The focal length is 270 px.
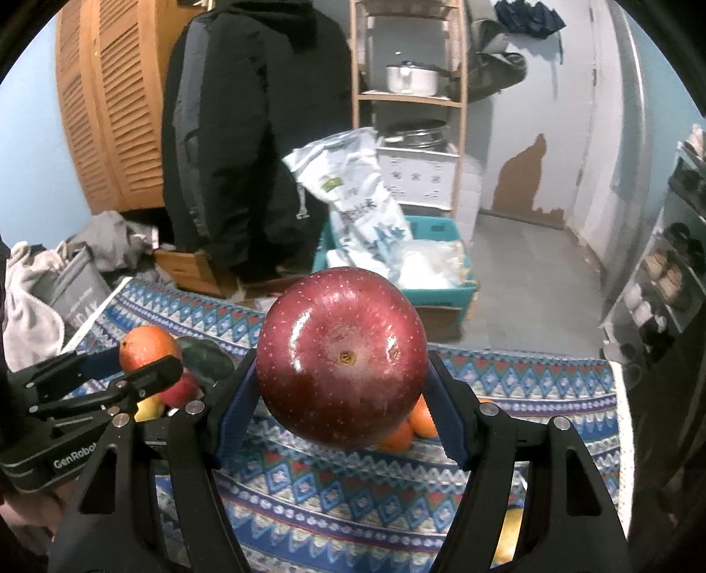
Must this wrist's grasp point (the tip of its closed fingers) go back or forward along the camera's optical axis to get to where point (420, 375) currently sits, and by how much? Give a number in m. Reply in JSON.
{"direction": "back", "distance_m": 0.035}

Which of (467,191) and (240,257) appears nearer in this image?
(240,257)

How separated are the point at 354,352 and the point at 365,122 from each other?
3.088 ft

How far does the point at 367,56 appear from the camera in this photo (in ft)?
2.312

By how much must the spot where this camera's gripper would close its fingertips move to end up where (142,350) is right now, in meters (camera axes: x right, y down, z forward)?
(-0.125, 0.005, 0.005)

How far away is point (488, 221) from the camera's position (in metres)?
1.414

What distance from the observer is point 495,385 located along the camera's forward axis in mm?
342

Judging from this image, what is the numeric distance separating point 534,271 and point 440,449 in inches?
45.64

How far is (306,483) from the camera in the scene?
26.4 cm

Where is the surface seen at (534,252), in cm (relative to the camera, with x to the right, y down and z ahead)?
(103.5, -17.6, 118.6)

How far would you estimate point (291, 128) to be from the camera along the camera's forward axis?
53.7 cm

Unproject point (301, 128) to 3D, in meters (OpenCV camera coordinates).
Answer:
(-0.092, -0.362, 0.548)

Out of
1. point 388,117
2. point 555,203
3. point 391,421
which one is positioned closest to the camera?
point 391,421

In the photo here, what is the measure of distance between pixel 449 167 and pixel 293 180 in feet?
1.328

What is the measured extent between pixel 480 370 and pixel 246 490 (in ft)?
1.188

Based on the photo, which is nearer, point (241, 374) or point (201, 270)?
point (241, 374)

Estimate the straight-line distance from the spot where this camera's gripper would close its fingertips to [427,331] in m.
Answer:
0.531

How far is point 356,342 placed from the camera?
9.1 centimetres

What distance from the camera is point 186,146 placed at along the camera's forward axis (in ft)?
1.696

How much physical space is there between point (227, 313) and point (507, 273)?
1150 millimetres

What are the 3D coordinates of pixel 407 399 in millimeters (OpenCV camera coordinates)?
(24, 41, 90)

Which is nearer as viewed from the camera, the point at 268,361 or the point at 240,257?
the point at 268,361

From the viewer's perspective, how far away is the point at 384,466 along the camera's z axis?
0.948 ft

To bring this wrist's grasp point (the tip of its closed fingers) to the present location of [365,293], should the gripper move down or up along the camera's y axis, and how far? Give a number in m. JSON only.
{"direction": "up", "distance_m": 0.034}

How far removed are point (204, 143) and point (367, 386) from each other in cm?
62.3

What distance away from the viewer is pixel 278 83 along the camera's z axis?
0.479m

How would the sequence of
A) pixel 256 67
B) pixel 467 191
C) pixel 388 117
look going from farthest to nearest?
1. pixel 467 191
2. pixel 388 117
3. pixel 256 67
